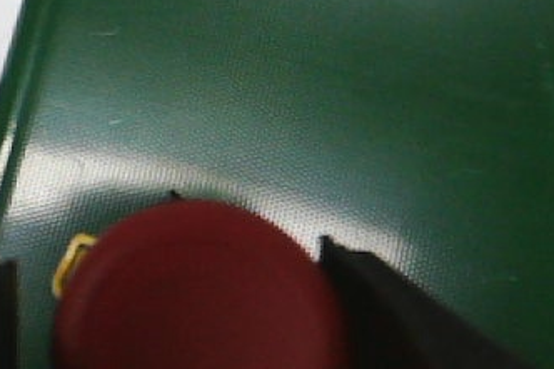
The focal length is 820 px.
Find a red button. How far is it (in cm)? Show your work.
Pixel: (199, 356)
Edges: (52, 353), (346, 353)
Span in pixels = 346 − 52 = 294 px
True span ≈ 3.9 cm
Distance from the camera = focal length × true span / span in pixels = 820 × 3.9 / 294 = 10.9 cm
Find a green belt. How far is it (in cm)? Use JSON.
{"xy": [379, 90], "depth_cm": 18.5}
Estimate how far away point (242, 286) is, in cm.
10.7
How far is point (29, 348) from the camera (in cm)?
18.0
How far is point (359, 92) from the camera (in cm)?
18.5
